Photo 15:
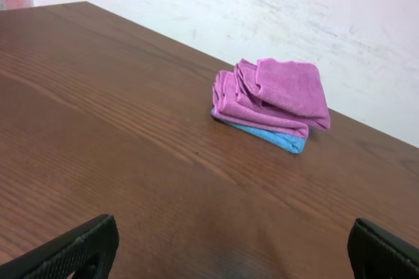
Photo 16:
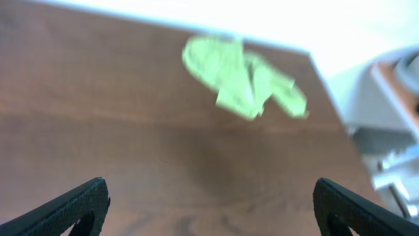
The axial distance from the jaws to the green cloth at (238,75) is 43.9 centimetres.
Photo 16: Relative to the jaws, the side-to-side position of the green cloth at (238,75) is 7.4 centimetres to the right.
